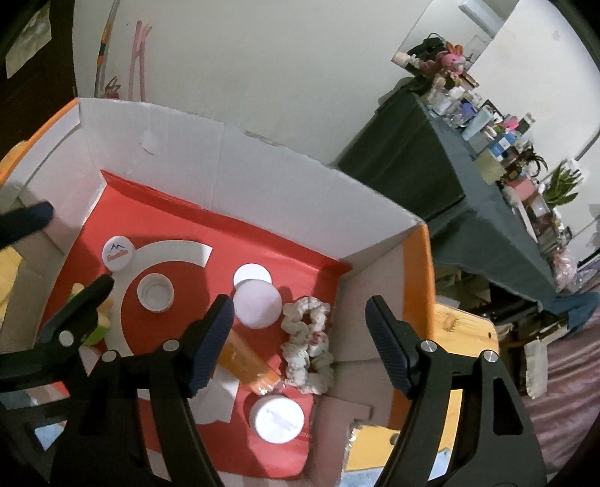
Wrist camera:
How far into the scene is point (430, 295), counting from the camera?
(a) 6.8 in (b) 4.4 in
b
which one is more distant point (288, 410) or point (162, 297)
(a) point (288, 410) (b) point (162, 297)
b
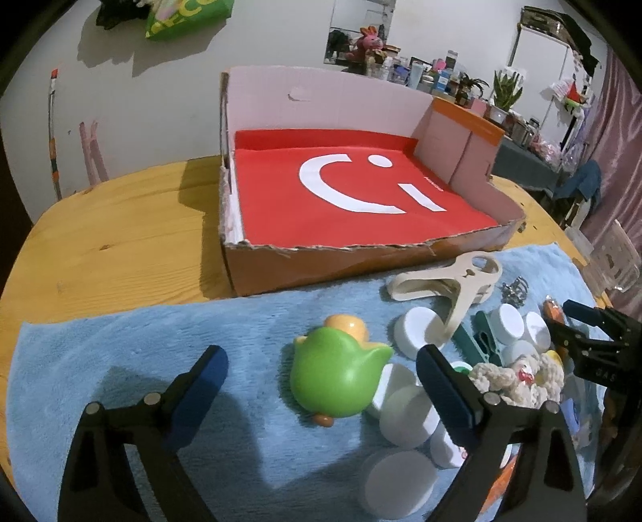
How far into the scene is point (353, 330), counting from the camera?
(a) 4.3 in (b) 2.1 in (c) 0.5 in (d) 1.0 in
a
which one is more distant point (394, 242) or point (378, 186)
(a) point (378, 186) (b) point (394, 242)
a
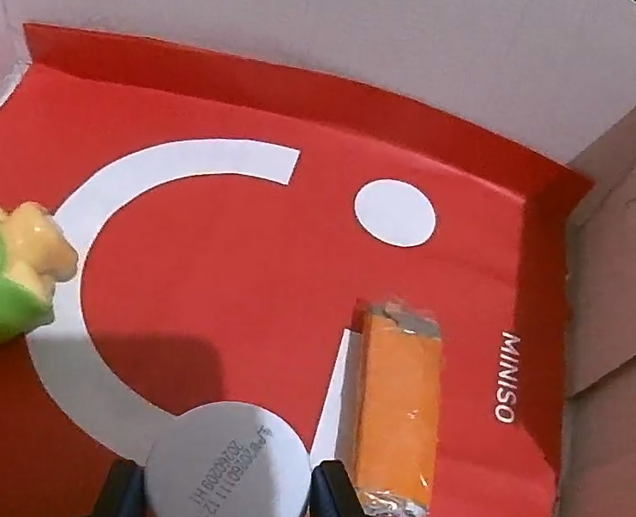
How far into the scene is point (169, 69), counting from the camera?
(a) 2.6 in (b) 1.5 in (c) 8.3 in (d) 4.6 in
c
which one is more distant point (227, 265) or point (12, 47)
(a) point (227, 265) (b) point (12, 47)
b
